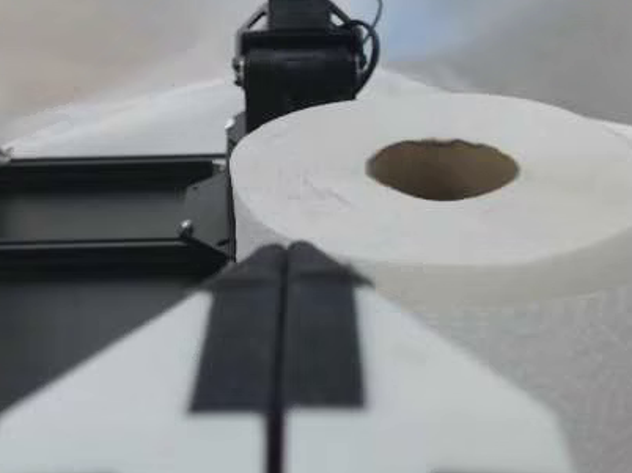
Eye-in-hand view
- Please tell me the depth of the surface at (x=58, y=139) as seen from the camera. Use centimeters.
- Somewhere near 106.4 cm.
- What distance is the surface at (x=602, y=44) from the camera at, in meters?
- Around 1.091 m.
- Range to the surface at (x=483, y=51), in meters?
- It's 1.105 m away.
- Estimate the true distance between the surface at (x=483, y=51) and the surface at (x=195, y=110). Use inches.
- My estimate is 12.5 in.
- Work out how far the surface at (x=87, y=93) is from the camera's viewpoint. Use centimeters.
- 105.5 cm or so.
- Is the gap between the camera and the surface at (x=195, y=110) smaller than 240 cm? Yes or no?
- yes
